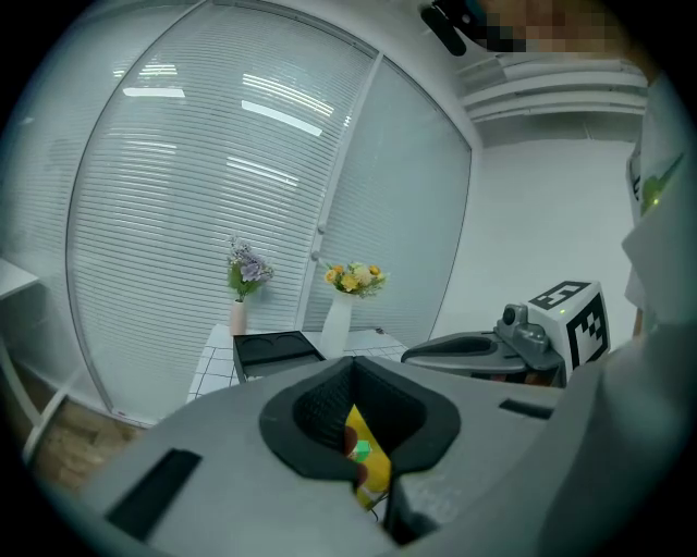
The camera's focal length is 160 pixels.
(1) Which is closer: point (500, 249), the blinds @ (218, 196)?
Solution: the blinds @ (218, 196)
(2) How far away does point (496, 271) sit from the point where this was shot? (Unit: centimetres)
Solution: 94.8 centimetres
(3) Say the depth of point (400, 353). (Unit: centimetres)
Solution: 67.8 centimetres
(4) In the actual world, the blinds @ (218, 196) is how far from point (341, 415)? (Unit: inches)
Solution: 26.5 inches
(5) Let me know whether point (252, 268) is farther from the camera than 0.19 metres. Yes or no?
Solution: yes
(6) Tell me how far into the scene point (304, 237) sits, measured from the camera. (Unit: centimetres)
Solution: 62.1 centimetres
